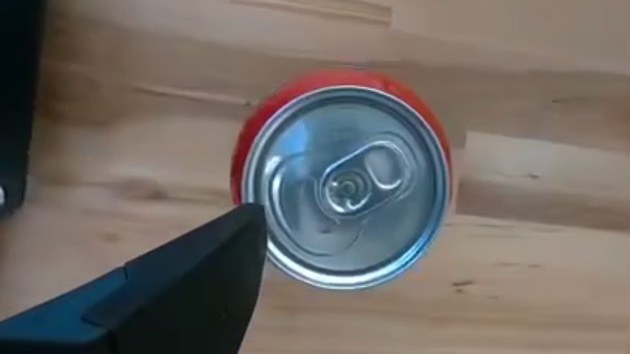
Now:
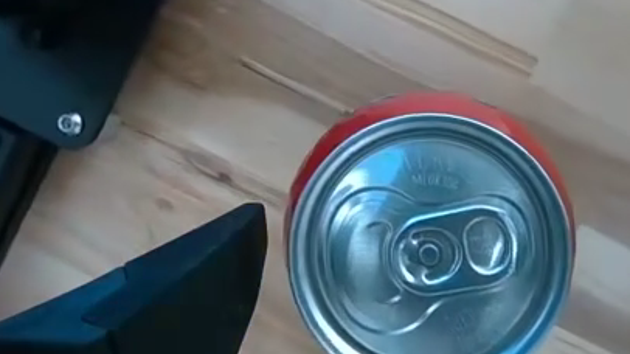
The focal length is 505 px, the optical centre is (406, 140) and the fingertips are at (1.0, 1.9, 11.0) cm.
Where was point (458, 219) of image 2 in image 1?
[360, 157]
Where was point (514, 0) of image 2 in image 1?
out of view
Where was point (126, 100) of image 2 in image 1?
[36, 158]
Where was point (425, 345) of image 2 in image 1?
[367, 251]
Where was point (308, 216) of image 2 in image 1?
[256, 195]
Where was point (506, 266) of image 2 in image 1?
[403, 178]
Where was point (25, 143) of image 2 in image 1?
out of view
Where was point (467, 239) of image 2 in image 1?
[371, 169]
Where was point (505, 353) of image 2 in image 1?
[421, 238]
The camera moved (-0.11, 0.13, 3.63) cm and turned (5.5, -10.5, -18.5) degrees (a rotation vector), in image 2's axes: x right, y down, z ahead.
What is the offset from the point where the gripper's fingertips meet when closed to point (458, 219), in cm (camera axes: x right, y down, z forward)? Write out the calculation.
Same point in image 1: (360, 157)
Lens distortion: small
Without the rotation = (360, 157) rotated by (-5.5, 10.5, 18.5) degrees = (440, 204)
Parallax in x = 440 - 458 = -18 px
Pixels from centre = 440 - 406 = 34 px
Depth = (focal length * move right - pixels from centre * move ahead) / parallax = (505 * (-0.11) - 34 * 3.63) / (-18) = (-55.55 - 123.42) / (-18) = -178.97 / (-18) = 9.9 cm
Right of the camera = (x - centre x) * depth / focal length = (458 - 406) * 9.9 / 505 = 1.0 cm
Down from the camera = (y - centre y) * depth / focal length = (219 - 140) * 9.9 / 505 = 1.5 cm
From the fingertips = (right, down, depth) - fingertips = (1.0, 1.5, 9.9) - (1.0, 1.9, 11.0) = (0.0, -0.4, -1.1) cm
Between the fingers? yes
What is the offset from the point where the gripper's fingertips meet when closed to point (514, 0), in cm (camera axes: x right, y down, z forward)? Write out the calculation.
Same point in image 1: out of view, so can't triangulate
Depth ~ 21.7 cm
Right of the camera = (x - centre x) * depth / focal length = (514 - 406) * 21.7 / 505 = 4.6 cm
Down from the camera = (y - centre y) * depth / focal length = (0 - 140) * 21.7 / 505 = -6.0 cm
From the fingertips = (right, down, depth) - fingertips = (4.6, -6.0, 21.7) - (1.0, 1.9, 11.0) = (3.6, -7.9, 10.7) cm
Between the fingers? no
